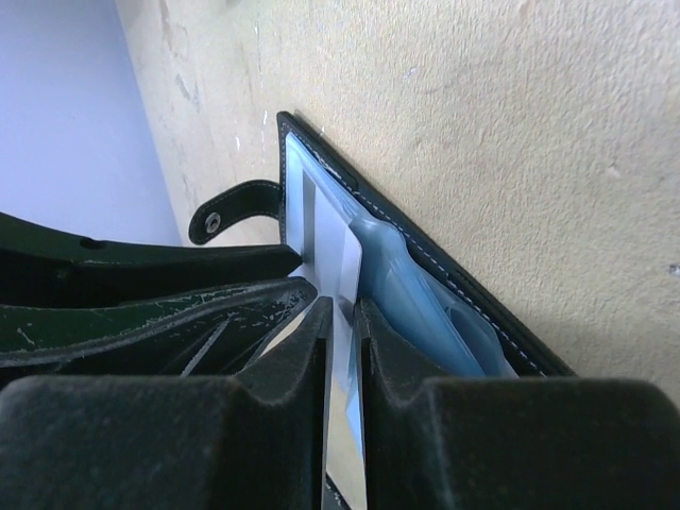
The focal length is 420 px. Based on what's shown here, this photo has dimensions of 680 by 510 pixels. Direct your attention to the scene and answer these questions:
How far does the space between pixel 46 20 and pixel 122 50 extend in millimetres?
83

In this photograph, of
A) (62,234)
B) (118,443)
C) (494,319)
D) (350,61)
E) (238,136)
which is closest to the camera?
(118,443)

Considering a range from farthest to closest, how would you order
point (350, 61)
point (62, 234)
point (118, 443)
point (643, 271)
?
point (62, 234)
point (350, 61)
point (643, 271)
point (118, 443)

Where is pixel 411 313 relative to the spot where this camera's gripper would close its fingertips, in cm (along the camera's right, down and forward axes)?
(2.0, -0.1, -3.1)

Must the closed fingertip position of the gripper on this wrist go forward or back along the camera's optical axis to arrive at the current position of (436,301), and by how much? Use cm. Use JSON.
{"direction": "back", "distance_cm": 3.6}

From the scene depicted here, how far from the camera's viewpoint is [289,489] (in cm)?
6.4

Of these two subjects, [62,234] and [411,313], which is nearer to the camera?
[411,313]

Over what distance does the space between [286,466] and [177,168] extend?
1.521ft

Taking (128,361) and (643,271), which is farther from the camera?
(128,361)

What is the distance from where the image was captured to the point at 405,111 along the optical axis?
109 millimetres

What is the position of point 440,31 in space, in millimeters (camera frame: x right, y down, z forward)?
(21, -50, 91)

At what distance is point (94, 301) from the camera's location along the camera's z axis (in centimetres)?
15.7

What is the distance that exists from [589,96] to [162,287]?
153 mm

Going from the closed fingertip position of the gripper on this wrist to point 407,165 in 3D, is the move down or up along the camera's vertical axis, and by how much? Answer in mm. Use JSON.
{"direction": "up", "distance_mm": 42}

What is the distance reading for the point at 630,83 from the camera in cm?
6.2

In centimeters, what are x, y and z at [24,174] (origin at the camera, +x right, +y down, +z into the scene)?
(-42.6, -11.4, 54.4)

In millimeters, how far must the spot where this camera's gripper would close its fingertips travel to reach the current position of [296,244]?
48

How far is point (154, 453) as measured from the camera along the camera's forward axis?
1.21 inches

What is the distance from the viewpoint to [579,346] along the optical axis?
3.30 inches

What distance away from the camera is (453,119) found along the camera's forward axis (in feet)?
0.314

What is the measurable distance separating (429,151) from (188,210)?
0.437 meters

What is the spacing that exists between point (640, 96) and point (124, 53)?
65.1 cm

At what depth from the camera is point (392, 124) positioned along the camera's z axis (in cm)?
11.5

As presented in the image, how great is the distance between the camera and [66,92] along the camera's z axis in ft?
1.765

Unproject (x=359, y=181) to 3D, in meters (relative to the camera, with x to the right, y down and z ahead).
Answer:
(0.004, -0.026, 0.134)
